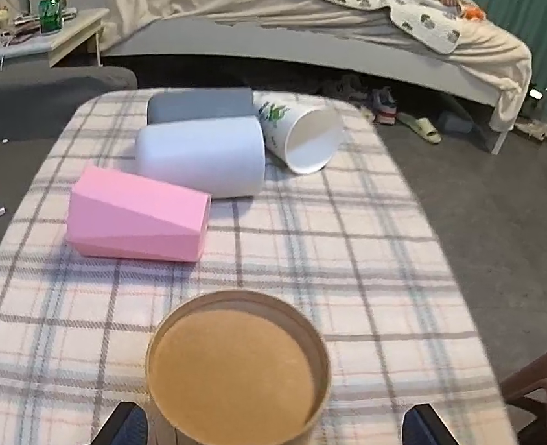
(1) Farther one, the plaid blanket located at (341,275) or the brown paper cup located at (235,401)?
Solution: That would be the plaid blanket.
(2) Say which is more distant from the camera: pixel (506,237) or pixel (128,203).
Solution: Pixel (506,237) is farther.
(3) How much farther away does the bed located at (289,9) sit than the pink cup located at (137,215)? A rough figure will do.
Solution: 1127 mm more distance.
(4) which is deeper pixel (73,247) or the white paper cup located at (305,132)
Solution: The white paper cup located at (305,132).
